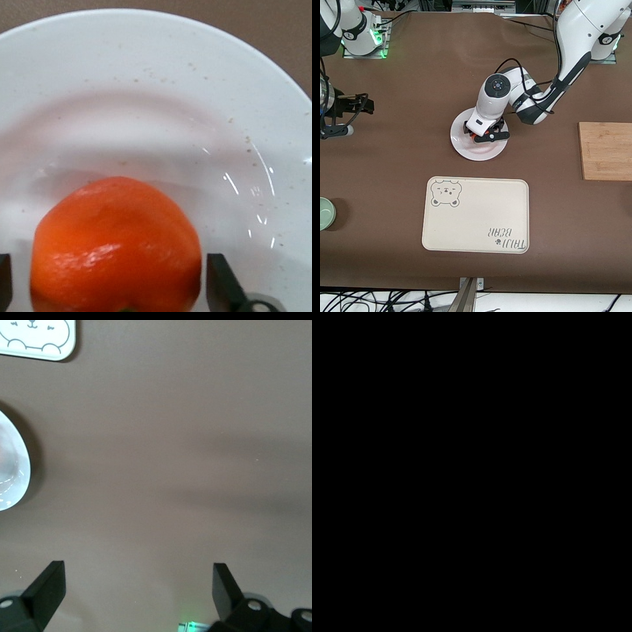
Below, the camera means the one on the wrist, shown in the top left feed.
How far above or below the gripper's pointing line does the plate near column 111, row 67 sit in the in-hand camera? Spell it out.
Up nine centimetres.

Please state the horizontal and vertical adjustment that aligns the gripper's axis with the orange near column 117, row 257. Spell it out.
Right one centimetre; up two centimetres.

